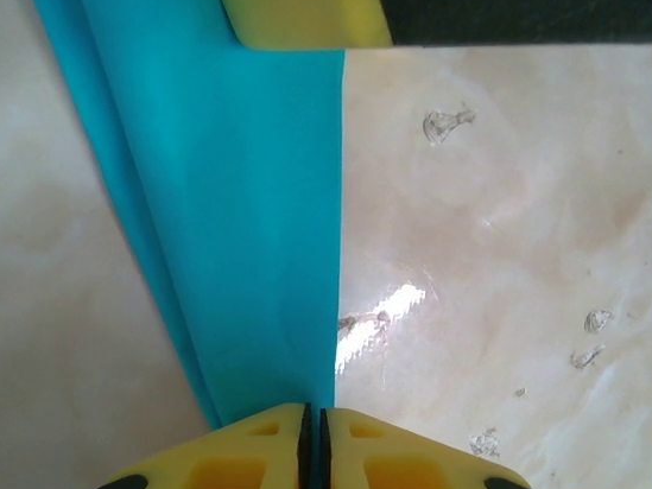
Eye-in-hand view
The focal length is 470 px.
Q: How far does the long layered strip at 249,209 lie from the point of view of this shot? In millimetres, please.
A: about 91 mm
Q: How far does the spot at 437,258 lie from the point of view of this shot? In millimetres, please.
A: about 108 mm
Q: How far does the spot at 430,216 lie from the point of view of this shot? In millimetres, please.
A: about 106 mm
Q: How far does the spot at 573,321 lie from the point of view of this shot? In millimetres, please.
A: about 126 mm
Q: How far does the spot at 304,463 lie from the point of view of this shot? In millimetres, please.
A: about 81 mm
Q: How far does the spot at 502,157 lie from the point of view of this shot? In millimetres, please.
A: about 113 mm
